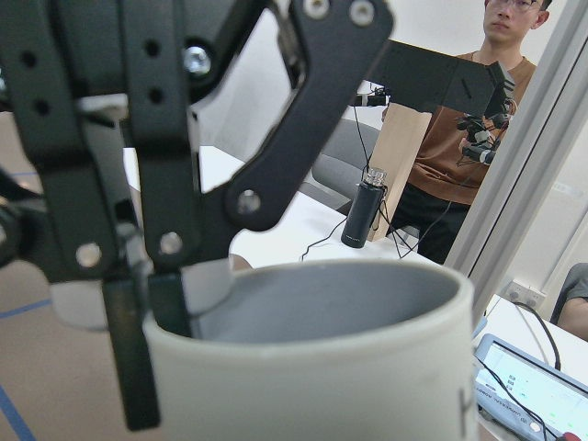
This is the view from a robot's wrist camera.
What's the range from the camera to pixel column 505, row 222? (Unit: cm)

Somewhere near 45.3 centimeters.

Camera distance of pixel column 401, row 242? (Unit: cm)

The depth is 138.7 centimeters.

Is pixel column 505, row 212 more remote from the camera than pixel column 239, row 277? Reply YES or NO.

YES.

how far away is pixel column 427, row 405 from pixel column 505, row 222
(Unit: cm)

They're about 41.4 centimeters apart.

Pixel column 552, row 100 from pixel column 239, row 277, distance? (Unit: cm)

approx 40.2 centimeters

